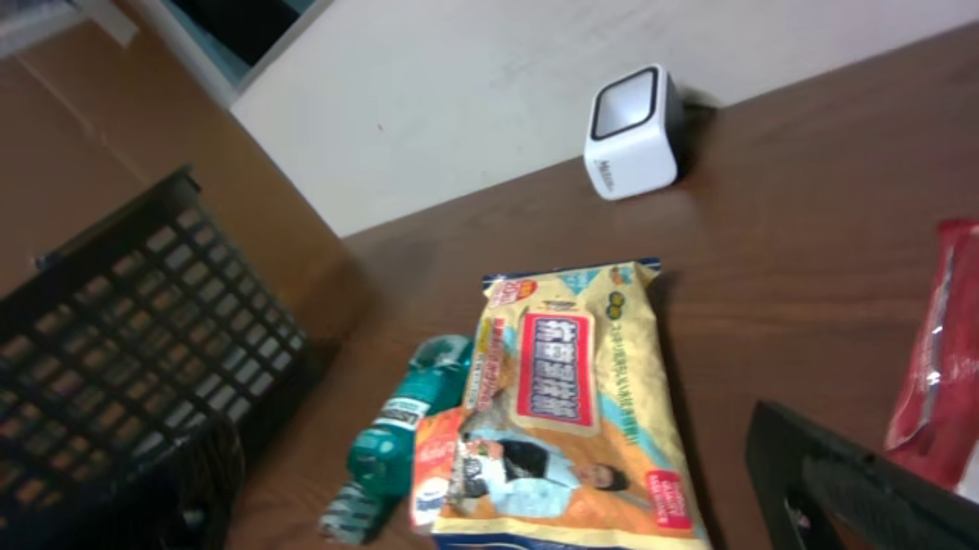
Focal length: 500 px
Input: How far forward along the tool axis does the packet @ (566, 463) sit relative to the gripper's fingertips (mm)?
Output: around 110 mm
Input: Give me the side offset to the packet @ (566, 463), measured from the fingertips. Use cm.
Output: right: 3.9 cm
